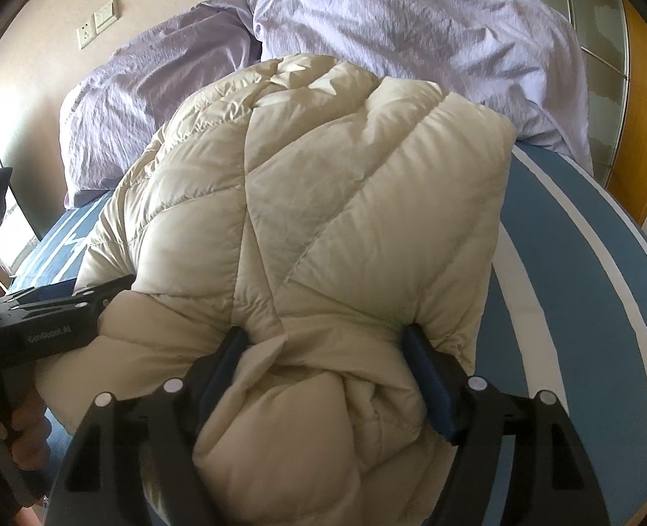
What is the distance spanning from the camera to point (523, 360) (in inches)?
4.11

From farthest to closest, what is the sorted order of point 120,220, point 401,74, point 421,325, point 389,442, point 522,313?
point 401,74
point 120,220
point 522,313
point 421,325
point 389,442

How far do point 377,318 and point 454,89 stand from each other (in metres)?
0.365

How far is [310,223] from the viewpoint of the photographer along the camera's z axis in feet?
0.308

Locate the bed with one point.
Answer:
(589,261)

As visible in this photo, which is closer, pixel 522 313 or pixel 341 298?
pixel 341 298

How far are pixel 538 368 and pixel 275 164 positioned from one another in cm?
16.1

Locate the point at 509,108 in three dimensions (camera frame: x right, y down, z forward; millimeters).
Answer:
(274, -232, 276)

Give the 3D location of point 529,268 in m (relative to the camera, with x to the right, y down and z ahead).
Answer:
(0.143, 0.003, 0.146)

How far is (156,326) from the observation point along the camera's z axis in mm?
99

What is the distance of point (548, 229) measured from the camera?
17.0cm

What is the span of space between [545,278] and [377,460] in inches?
6.31

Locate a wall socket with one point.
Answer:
[96,20]

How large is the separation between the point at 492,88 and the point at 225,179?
40.5 centimetres

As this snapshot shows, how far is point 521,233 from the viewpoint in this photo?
17.3cm

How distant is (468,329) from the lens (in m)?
0.093

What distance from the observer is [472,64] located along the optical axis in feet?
0.872

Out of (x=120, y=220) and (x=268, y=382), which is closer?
(x=268, y=382)

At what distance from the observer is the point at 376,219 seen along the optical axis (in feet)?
0.289
